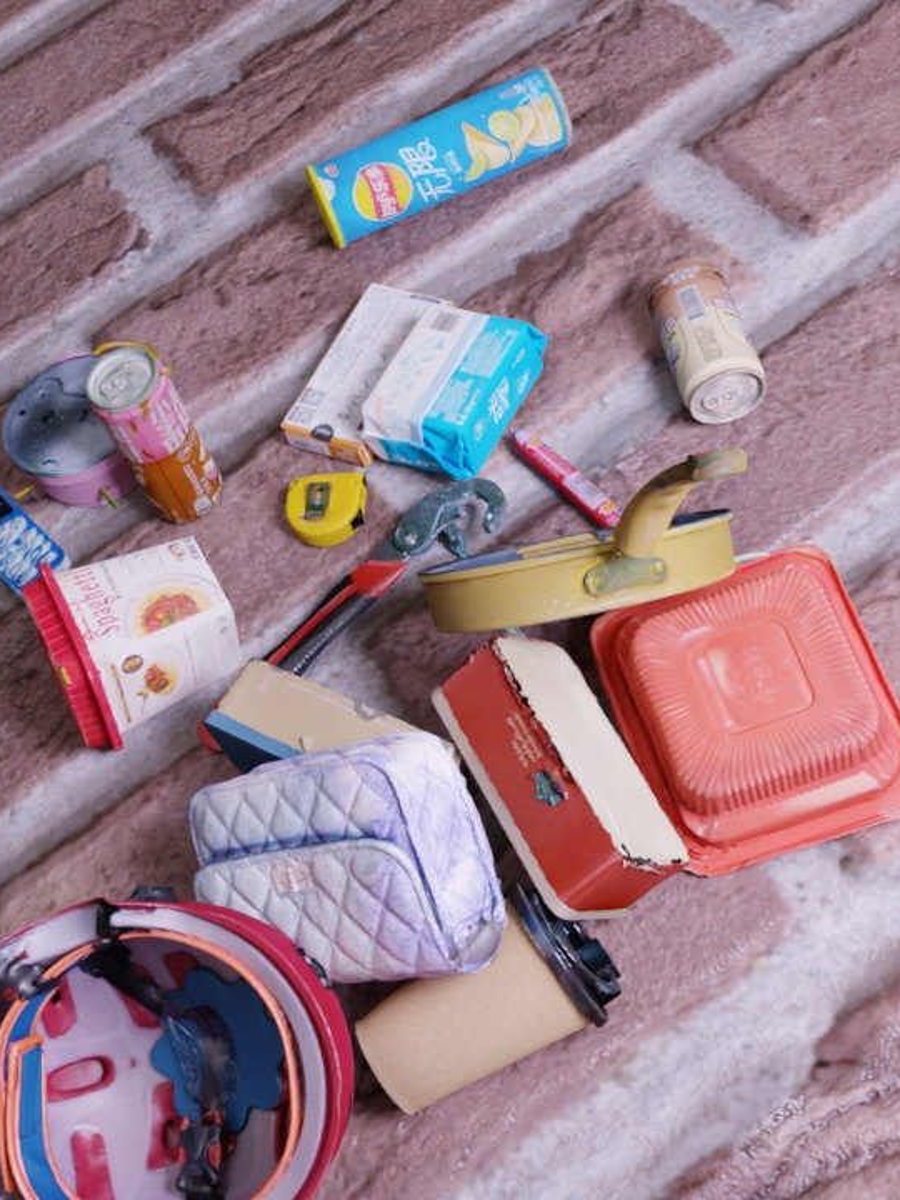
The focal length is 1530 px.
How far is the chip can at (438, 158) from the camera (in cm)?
125.3
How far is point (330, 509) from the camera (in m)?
1.109
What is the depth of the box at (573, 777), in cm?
91.1
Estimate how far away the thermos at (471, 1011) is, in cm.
87.6
